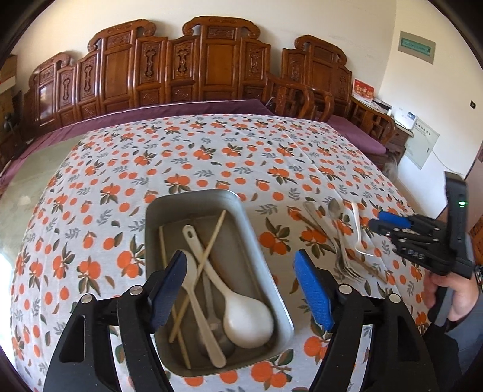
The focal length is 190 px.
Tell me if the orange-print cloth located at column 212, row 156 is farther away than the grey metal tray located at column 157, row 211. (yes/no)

yes

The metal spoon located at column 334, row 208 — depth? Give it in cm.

The z-distance from the camera to the metal spoon located at column 334, row 208 is 32.8 cm.

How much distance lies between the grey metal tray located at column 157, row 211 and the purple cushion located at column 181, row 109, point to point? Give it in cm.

From the grey metal tray located at column 157, row 211 to the purple cushion located at column 181, row 109 it is 90.6 cm.

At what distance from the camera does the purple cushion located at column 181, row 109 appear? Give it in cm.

From the viewpoint of this photo, the purple cushion located at column 181, row 109 is 90.9 cm away.

